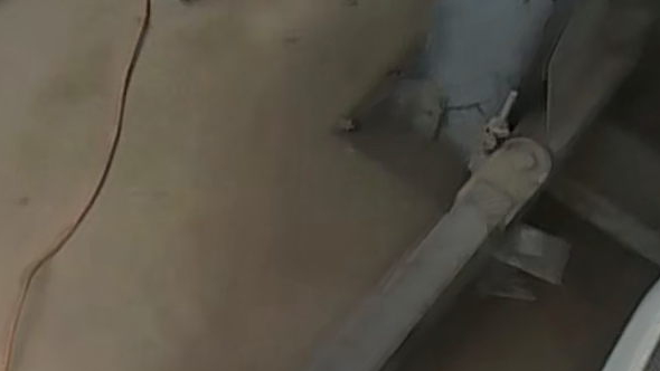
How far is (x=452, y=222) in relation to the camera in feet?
3.893

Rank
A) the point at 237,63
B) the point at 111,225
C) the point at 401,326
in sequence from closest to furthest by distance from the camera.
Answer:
the point at 401,326 < the point at 111,225 < the point at 237,63

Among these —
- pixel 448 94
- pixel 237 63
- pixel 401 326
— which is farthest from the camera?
pixel 237 63

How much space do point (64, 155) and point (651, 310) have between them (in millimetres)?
1160

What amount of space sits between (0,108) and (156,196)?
1.233 feet

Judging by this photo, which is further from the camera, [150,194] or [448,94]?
[150,194]

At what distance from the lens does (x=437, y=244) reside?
118.3 cm

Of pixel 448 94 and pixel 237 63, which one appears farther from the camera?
pixel 237 63

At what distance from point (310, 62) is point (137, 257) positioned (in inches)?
22.36

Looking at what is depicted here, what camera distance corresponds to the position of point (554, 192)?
1.452 meters

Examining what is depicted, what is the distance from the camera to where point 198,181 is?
155.0 cm

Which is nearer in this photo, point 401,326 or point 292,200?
point 401,326

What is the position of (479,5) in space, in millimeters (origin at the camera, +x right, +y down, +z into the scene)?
(247, -300, 1196)

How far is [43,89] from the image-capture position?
59.47 inches

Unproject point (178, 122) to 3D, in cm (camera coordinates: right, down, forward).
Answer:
(-34.3, -14.3, 160.9)

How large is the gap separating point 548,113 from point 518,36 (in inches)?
6.56

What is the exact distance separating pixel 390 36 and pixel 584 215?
1.755 feet

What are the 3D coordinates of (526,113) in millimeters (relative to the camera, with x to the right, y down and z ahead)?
(343, -127, 1279)

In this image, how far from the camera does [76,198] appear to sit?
1.370 m

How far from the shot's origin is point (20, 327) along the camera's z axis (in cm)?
134.5

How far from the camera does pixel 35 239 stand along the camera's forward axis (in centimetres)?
136.7

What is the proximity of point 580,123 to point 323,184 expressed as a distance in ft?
1.681

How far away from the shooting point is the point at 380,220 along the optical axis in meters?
1.404
